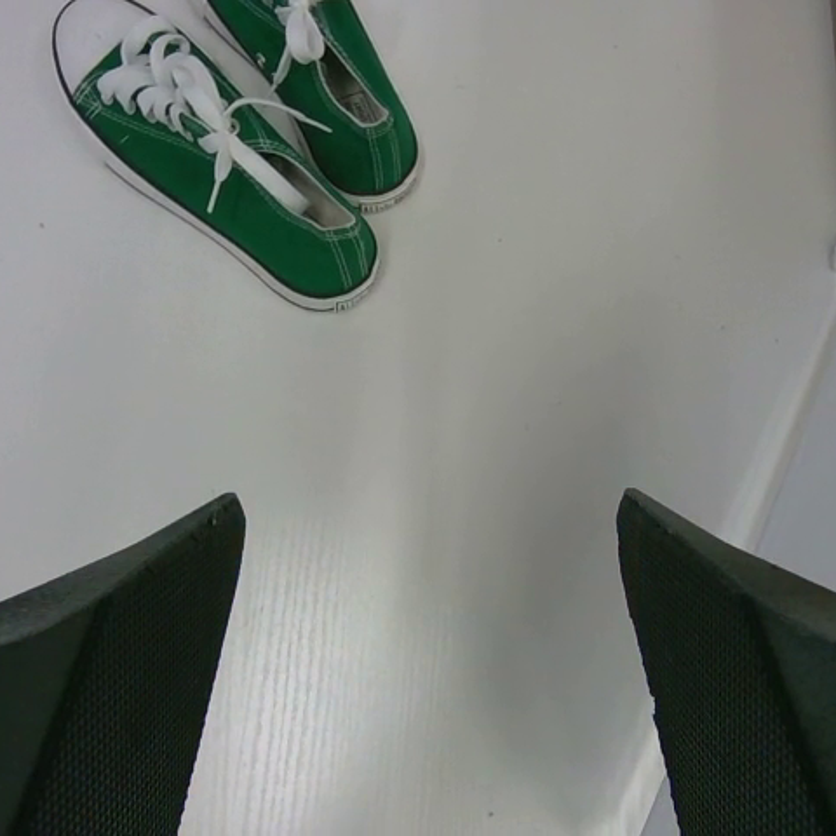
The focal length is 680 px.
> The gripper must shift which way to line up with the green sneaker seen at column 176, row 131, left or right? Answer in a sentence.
Relative to the end effector, the green sneaker seen at column 176, row 131 falls on the left.
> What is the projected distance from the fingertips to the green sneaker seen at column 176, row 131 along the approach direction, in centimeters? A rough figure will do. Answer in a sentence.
The approach-axis offset between the TCP and the green sneaker seen at column 176, row 131 is 29 cm.
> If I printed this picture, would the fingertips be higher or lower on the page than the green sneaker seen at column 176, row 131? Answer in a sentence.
The fingertips are lower in the picture.
